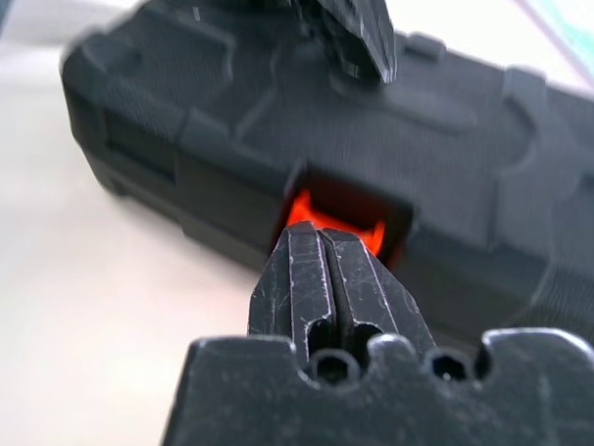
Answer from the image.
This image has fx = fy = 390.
Operator: Find an orange latch. Give the pixel, then the depth in cm.
Robot: column 320, row 217, 12.0 centimeters
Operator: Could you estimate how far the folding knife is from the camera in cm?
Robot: no folding knife in view
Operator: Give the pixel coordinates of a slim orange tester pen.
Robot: not in the image
Operator: Tell me how far into the scene the surface at column 200, row 84 sits, measured from the camera. Use cm.
Robot: approx. 13.4 centimeters
